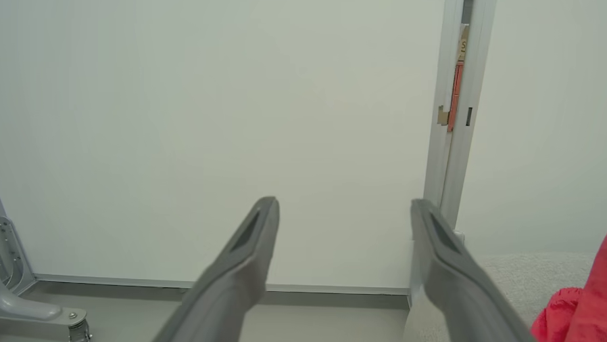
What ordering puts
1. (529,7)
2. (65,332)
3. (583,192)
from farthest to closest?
(65,332)
(583,192)
(529,7)

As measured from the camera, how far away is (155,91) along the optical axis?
26.42 inches

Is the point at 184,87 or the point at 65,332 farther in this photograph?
the point at 65,332

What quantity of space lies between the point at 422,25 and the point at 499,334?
24.10 inches

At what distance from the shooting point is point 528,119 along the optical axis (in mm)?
595

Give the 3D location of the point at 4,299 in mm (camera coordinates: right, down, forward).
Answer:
(-640, 275, 729)

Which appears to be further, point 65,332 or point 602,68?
point 65,332

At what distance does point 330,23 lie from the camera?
0.591 metres

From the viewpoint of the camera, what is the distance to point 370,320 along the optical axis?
2.503 ft

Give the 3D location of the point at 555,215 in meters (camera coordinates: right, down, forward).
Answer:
(0.533, 0.095, 0.648)

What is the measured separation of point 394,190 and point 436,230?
60.6 cm

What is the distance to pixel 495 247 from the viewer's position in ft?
2.251

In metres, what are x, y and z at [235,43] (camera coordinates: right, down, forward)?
(-0.122, -0.233, 0.623)

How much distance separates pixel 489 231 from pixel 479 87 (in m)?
0.308

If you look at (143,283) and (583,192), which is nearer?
(583,192)

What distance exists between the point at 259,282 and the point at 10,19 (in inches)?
33.25

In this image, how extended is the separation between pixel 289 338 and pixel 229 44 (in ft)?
2.042

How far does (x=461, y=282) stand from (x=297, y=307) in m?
0.813

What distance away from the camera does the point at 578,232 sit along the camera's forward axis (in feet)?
2.139

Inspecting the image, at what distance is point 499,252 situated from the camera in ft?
2.264

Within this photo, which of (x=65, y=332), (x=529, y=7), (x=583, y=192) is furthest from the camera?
(x=65, y=332)

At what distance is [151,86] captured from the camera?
2.192 ft

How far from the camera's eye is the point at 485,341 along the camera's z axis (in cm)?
5.9
